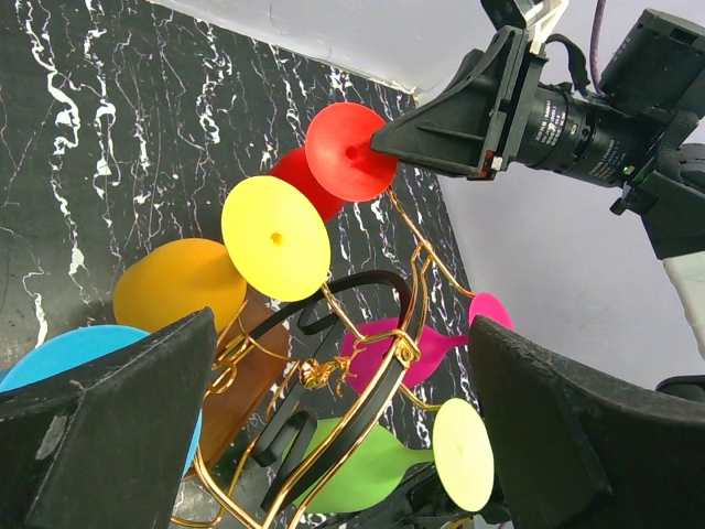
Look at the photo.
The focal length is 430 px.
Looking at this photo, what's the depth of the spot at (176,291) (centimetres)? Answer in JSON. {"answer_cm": 28.6}
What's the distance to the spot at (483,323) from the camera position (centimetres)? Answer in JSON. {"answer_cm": 13.3}
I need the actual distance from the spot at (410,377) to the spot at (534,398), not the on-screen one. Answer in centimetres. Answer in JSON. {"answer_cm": 35.4}
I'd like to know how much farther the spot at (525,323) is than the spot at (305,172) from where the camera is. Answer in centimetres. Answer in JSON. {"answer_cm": 47.7}
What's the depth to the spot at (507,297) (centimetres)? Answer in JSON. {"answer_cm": 88.7}
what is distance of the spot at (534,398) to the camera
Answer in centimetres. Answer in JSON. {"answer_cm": 9.5}
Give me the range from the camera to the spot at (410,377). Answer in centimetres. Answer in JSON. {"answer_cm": 43.9}
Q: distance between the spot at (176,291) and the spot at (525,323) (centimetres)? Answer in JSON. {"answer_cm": 75.3}
